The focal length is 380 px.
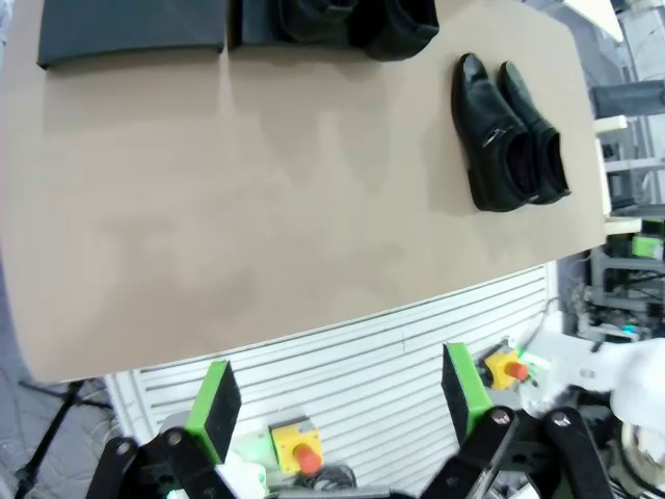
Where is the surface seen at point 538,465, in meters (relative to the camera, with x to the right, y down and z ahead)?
(0.057, 0.059, 0.084)

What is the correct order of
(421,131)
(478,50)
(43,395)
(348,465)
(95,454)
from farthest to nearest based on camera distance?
1. (95,454)
2. (43,395)
3. (348,465)
4. (478,50)
5. (421,131)

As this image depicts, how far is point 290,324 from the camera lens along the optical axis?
0.466 meters

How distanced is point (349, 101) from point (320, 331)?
14.72 inches

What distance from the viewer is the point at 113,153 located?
36.4 centimetres

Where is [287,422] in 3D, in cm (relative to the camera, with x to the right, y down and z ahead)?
(-8.8, 29.2, 61.6)

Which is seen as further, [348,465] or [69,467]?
[69,467]

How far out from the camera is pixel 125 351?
380 mm

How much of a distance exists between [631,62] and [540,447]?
163.51 inches

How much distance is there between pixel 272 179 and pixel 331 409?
431 mm

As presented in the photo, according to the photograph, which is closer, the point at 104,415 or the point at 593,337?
the point at 104,415

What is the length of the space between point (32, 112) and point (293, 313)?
41.4 cm

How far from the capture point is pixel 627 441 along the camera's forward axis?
1693 mm

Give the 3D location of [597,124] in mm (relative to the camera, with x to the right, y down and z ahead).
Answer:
(896, -455, 1024)

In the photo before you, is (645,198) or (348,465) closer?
(348,465)

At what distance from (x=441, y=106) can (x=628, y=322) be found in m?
2.740

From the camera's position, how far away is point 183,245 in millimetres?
406

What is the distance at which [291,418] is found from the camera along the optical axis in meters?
0.619

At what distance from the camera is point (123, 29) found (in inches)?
11.61

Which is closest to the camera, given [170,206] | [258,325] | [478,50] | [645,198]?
[170,206]

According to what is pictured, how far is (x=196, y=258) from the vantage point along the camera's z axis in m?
0.414

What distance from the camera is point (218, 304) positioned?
42.7 cm

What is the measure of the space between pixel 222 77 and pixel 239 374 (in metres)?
0.444
